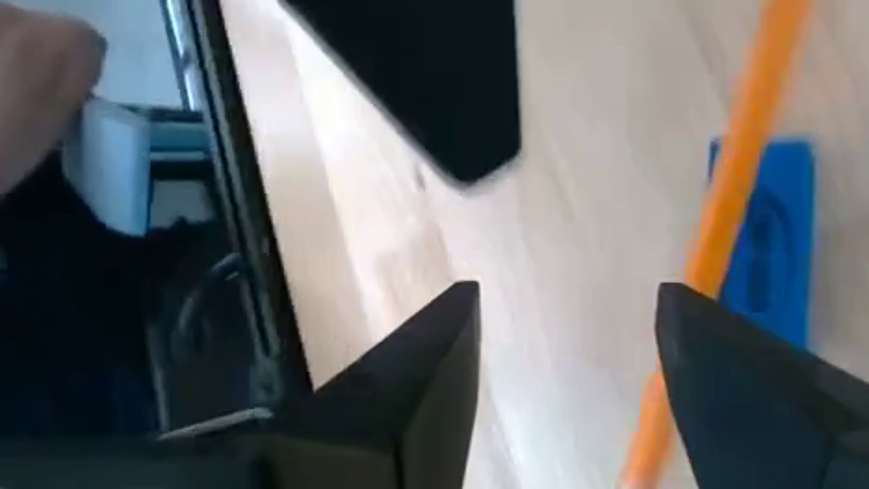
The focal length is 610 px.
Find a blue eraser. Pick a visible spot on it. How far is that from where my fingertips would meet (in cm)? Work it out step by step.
Where the fingertips would meet: at (579, 300), depth: about 10.9 cm
Blue eraser: at (782, 246), depth: about 12.5 cm
Ahead = object depth - fingertip depth = 12.5 - 10.9 = 1.6 cm
Right of the fingertips: about 4.4 cm
Down from the fingertips: about -0.8 cm
Distance = sqrt(ahead^2 + right^2 + down^2) = sqrt(1.6^2 + 4.4^2 + (-0.8)^2) = 4.7 cm
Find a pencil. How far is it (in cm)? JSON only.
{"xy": [762, 86], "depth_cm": 12.8}
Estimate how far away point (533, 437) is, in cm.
17.4
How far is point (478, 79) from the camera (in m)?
0.078
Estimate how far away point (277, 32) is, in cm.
26.3
